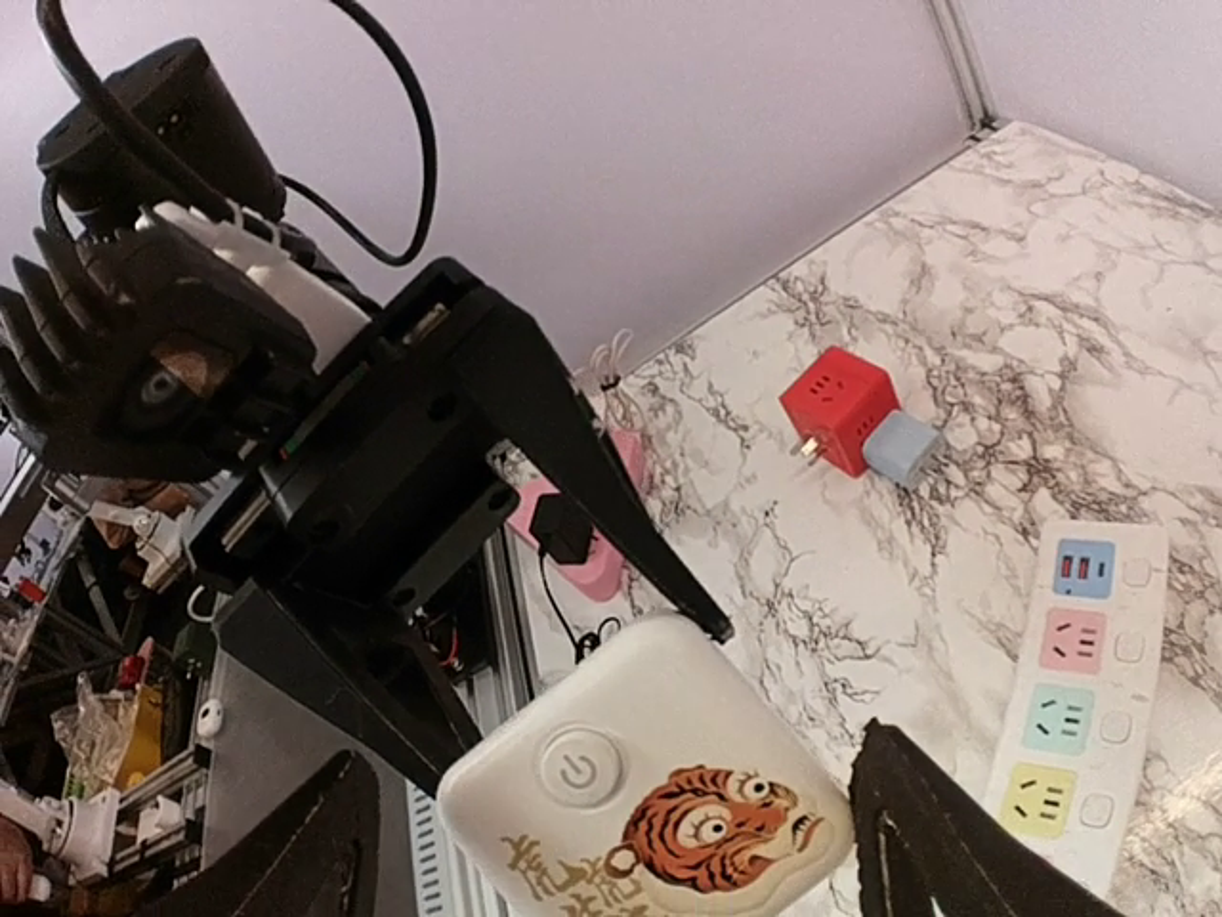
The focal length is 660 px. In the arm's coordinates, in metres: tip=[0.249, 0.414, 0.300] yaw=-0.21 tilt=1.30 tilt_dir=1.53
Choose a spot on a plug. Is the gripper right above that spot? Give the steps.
Plug: pixel (562, 530)
Where the gripper would land: (605, 790)
Gap right in the image: about -0.160 m
Gap up in the image: about 0.273 m
Image right, in the arm's axes = (cos(yaw), sin(yaw)) = (cos(-0.21), sin(-0.21)) = (0.978, -0.208)
Image up, in the arm's axes = (-sin(yaw), cos(yaw)) = (0.208, 0.978)
Move = gap right * image right + gap up * image up = -0.160 * (0.978, -0.208) + 0.273 * (0.208, 0.978) = (-0.100, 0.300) m
Goal = tip + move = (0.249, 0.414) + (-0.100, 0.300) = (0.149, 0.714) m
Length of the move = sqrt((-0.100)^2 + 0.300^2) = 0.316 m
Lined up (within 0.02 m)? 0.316 >= 0.02, so no
